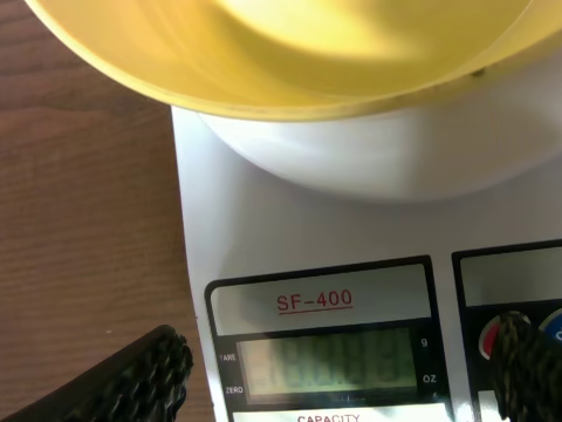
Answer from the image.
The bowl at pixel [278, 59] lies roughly 73 mm from the fingertips.
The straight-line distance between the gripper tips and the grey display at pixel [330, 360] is 18 mm.
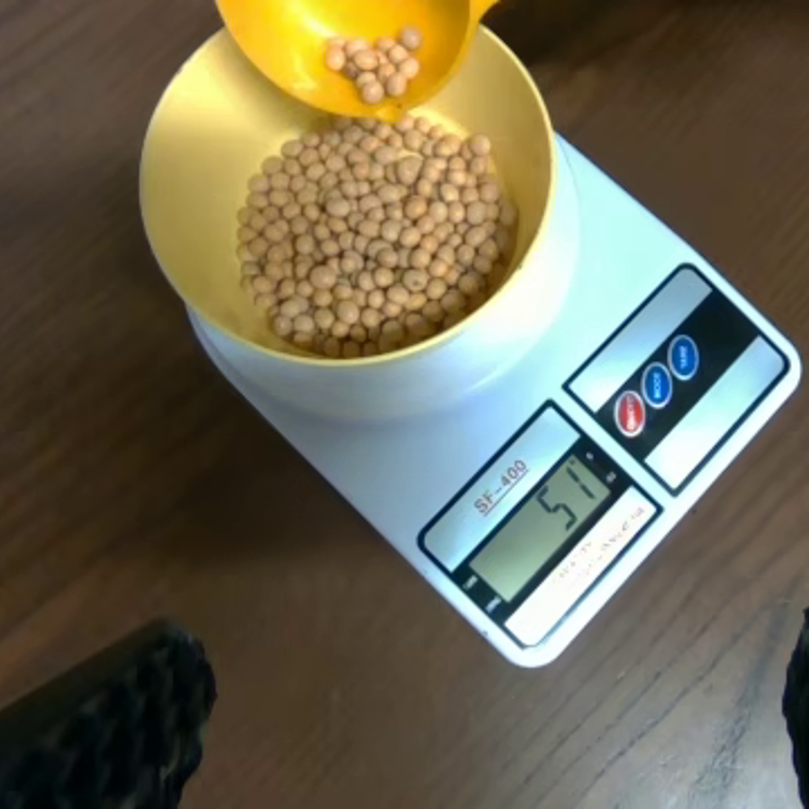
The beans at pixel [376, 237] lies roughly 182 mm from the fingertips.
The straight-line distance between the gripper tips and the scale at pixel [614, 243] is 203 mm.
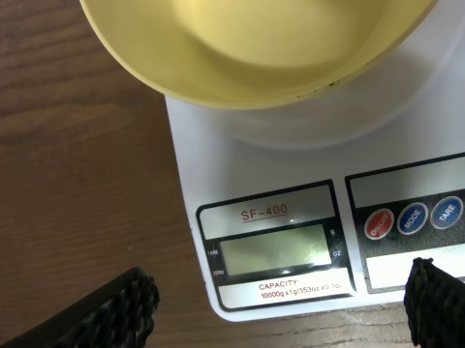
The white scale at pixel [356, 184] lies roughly 65 mm from the fingertips.
